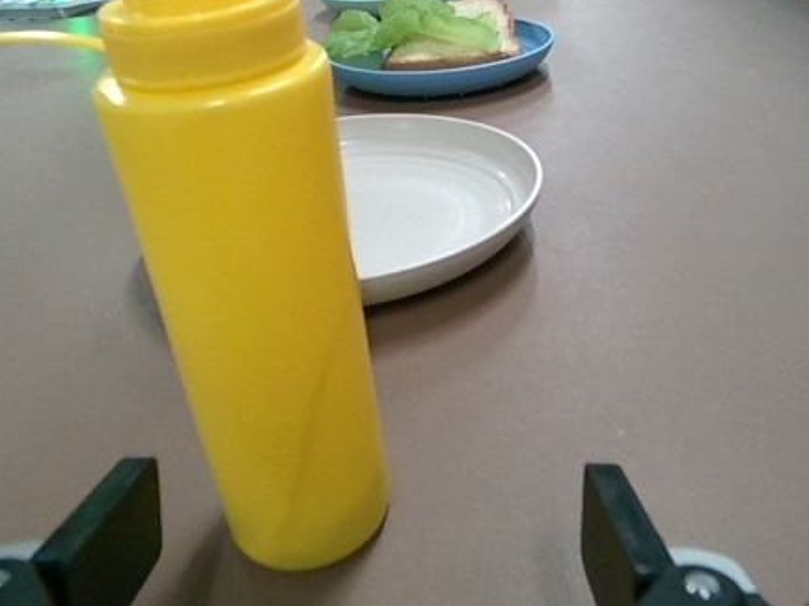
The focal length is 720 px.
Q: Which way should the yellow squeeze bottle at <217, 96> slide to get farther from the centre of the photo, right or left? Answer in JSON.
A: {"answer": "left"}
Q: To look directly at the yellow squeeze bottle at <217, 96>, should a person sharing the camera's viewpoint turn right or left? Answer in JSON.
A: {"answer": "left"}
